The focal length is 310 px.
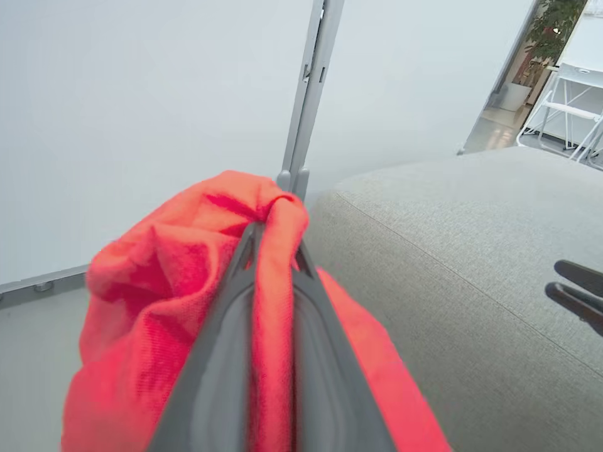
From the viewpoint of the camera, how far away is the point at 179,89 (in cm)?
53.1

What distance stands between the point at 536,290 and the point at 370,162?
72.7cm

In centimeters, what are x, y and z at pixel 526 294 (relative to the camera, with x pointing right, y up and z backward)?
(27.6, -8.4, -40.9)

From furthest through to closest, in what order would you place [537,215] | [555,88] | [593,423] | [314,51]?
[555,88] > [314,51] > [537,215] > [593,423]

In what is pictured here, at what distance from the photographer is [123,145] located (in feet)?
1.695

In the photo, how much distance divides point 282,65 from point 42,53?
1.429ft

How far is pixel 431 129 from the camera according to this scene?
1.203 m

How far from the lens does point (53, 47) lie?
0.377 metres

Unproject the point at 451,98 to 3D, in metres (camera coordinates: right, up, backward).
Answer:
(0.553, 0.471, -1.179)

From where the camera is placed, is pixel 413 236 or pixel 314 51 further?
pixel 314 51

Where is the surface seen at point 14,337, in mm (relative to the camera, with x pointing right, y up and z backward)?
(-535, -212, -503)

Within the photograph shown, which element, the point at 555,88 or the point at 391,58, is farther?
the point at 555,88

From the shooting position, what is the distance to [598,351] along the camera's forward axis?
360mm

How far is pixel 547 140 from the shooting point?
10.791ft

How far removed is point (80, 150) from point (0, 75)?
14.9 cm

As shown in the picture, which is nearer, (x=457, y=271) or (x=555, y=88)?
(x=457, y=271)

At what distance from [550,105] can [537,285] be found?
359.5 centimetres

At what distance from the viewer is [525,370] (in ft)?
1.237

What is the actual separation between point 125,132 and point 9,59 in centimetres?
18.7

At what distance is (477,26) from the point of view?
3.383ft

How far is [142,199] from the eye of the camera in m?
0.598

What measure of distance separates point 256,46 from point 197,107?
0.552 ft

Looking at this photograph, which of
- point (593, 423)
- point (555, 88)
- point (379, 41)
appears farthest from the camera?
point (555, 88)
